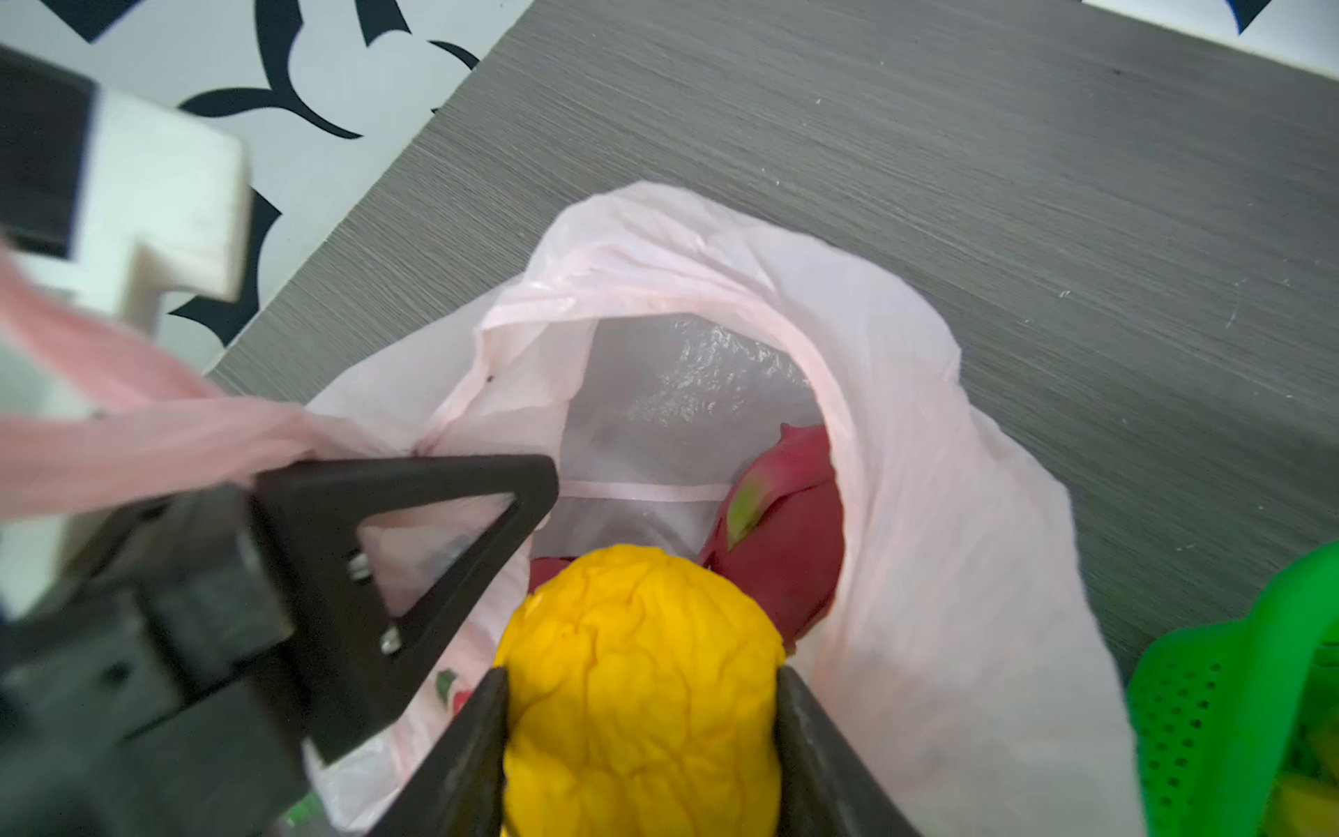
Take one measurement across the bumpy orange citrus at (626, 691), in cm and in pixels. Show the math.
Physical size ≈ 4.6 cm
Edge pixels: (510, 691), (775, 691)
Size in the image = 775 - 510 = 265 px
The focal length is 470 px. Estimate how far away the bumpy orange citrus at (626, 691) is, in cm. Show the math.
Distance = focal length * physical size / size in the image = 470 * 4.6 / 265 = 8.2 cm
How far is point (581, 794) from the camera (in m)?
0.073
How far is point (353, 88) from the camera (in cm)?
40.5
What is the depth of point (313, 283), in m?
0.368
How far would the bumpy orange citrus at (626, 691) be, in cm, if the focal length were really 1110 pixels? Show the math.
Distance = focal length * physical size / size in the image = 1110 * 4.6 / 265 = 19.3 cm
